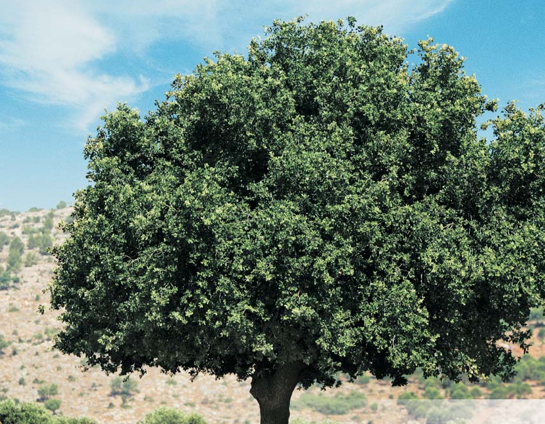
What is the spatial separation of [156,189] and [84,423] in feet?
102

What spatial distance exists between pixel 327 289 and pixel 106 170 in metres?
9.16

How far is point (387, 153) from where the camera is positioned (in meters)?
20.7

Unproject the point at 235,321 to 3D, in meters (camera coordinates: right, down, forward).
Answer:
(-1.12, 3.34, 18.96)

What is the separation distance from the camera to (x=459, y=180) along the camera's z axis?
21.0 m

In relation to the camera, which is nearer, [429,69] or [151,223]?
[151,223]

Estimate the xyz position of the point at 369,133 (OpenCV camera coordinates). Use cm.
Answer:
(336, -270, 2128)

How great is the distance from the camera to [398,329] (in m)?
19.9

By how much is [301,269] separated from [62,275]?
9.75m

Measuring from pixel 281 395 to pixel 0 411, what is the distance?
2397cm

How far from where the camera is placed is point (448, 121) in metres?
22.1

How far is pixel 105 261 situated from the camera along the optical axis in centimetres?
2063

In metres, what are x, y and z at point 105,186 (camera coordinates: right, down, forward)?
(-5.79, -0.88, 21.72)

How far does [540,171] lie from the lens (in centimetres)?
2110

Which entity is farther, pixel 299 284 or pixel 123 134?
pixel 123 134

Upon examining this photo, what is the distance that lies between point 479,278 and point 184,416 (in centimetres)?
3176

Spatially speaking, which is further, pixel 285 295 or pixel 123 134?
pixel 123 134

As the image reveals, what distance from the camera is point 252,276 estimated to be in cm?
1877

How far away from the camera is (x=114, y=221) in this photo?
2069 centimetres

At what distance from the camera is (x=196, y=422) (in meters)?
45.1

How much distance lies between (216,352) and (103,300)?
433 centimetres
